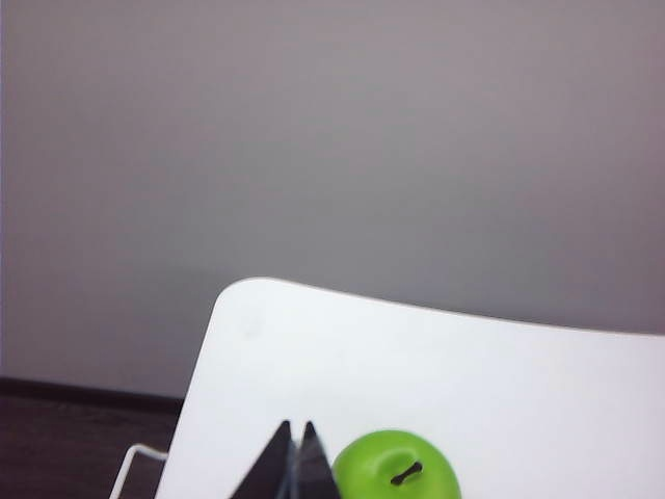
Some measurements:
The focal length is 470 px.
Input: How far would I have to move to get from the point at <584, 266> to the apple at pixel <398, 473> in a straight line?
a. 0.132 m
b. 0.237 m
c. 0.761 m
d. 0.424 m
Output: c. 0.761 m
Input: For the log: distance between the point at <267, 214> and the point at <471, 182>?
a. 0.203 m
b. 0.357 m
Output: b. 0.357 m
Input: From where the camera stands, is the point at <584, 266> or the apple at pixel <398, 473> closer?
a. the apple at pixel <398, 473>
b. the point at <584, 266>
Output: a. the apple at pixel <398, 473>
